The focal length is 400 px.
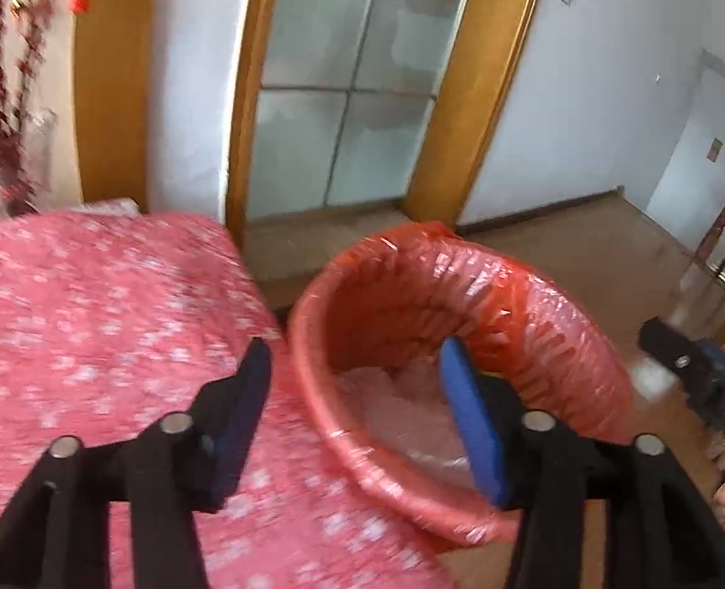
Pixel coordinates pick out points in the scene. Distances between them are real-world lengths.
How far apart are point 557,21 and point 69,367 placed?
1.773 metres

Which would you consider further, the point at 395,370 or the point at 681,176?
the point at 681,176

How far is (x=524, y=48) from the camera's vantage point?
118.7cm

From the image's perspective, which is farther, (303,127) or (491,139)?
(491,139)

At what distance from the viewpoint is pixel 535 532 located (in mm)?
49

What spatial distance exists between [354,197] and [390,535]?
1.568 metres

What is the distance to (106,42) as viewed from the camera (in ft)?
1.653

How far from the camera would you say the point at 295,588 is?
0.151m

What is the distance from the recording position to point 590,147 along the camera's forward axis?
209.9 cm

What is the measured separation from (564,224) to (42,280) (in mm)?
2619

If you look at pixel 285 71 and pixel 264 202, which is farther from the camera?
pixel 264 202

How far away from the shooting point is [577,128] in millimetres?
1840

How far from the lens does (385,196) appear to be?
1.762 m

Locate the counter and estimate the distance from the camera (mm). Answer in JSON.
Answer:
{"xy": [37, 345], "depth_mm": 195}

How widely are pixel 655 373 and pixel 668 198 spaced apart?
140.24 inches

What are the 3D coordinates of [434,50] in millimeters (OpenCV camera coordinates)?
(290, -944, 1324)

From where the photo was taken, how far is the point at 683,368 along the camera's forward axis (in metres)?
0.135

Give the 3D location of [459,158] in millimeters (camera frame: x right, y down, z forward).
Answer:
(390, -535, 1488)
